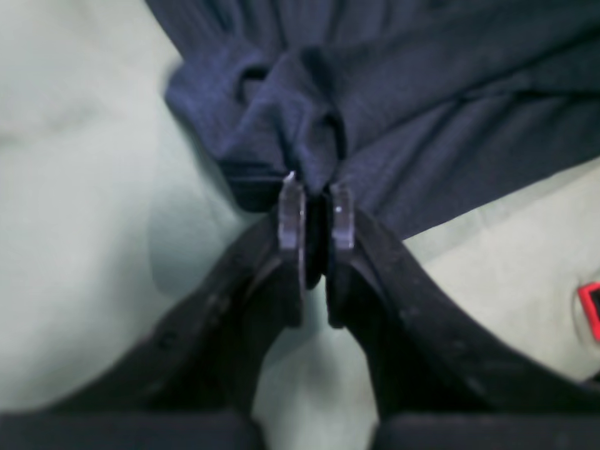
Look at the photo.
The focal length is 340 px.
Operator: Depth of the surface at 41,289 from the viewer? (in centimeters)
Robot: That's 14.0cm.
Operator: Depth of the surface at 50,149 from the viewer? (in centimeters)
Robot: That's 14.5cm.
Operator: Depth of the surface at 454,189 from the viewer? (in centimeters)
Robot: That's 17.5cm.
Operator: Depth of the surface at 1,286 from the viewer? (in centimeters)
Robot: That's 13.6cm.
Operator: Depth of the surface at 20,347 from the viewer? (in centimeters)
Robot: That's 13.6cm.
Operator: Depth of the surface at 492,363 from the viewer? (in centimeters)
Robot: That's 5.3cm.
